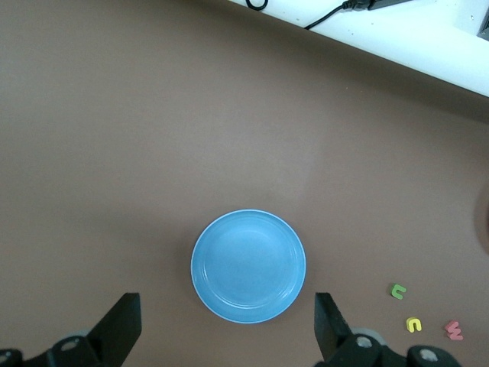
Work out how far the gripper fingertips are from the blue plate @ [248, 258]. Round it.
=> About 0.37 m
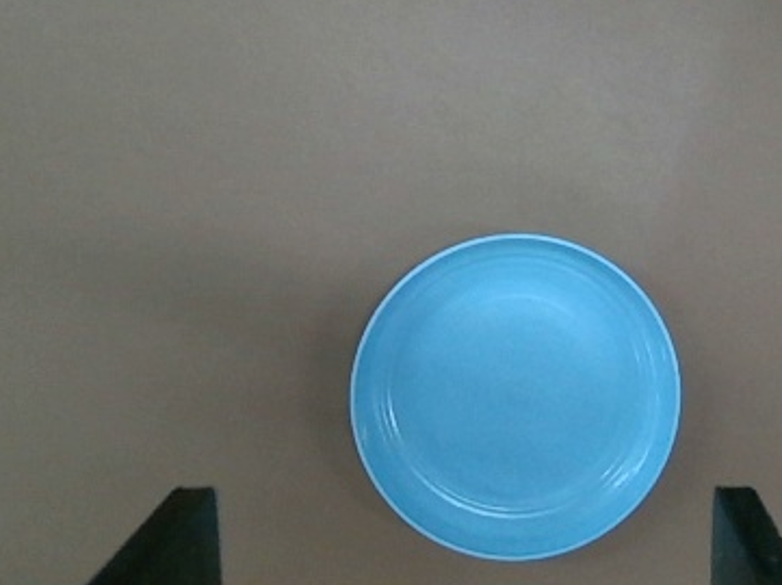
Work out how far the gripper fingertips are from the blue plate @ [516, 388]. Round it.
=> About 0.36 m
